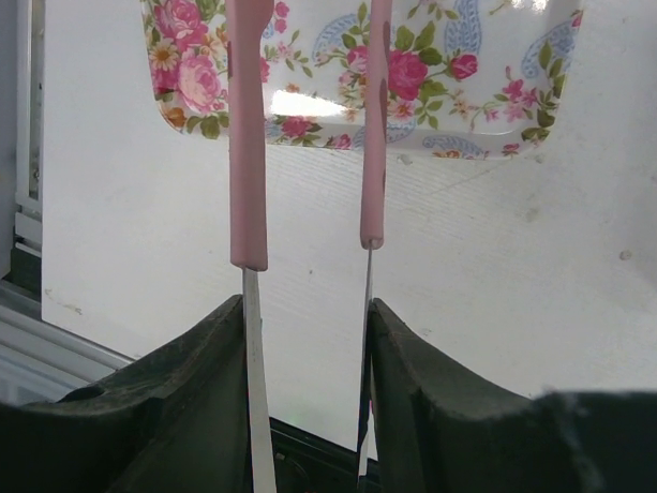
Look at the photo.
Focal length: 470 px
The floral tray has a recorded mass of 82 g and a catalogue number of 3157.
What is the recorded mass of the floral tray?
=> 82 g.
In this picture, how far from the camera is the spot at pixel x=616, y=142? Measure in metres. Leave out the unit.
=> 0.238
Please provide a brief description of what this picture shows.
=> A gripper with black jaws and two pink-covered metal strips is positioned above a white surface on which a glossy floral tray rests.
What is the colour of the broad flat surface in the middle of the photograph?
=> White.
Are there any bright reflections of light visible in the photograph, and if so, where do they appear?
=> Yes, on the glossy patterned item.
